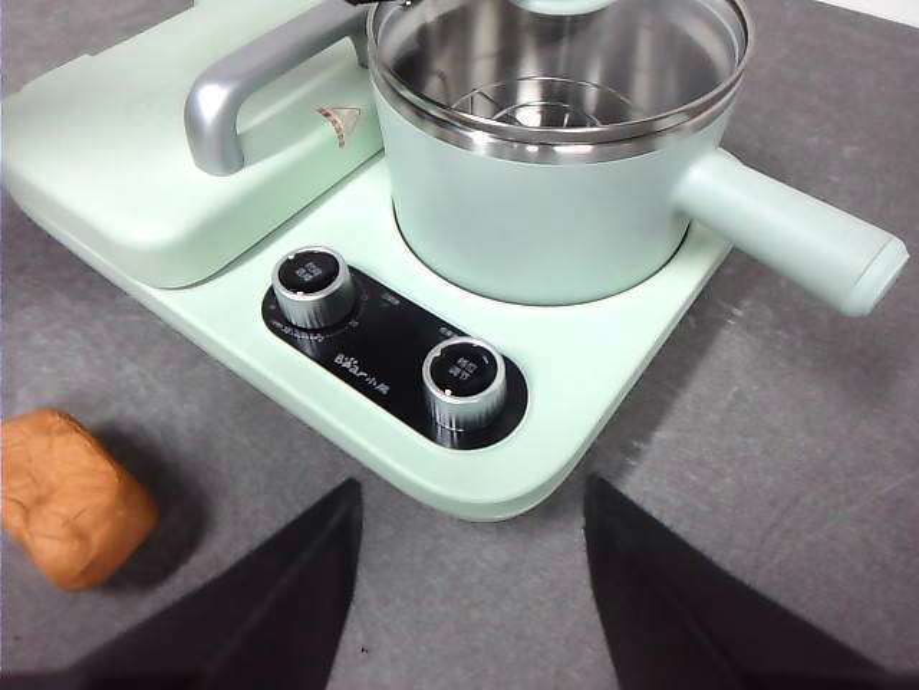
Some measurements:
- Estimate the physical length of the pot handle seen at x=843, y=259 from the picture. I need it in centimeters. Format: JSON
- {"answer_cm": 8.2}
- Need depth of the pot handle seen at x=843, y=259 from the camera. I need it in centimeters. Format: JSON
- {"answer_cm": 22.6}
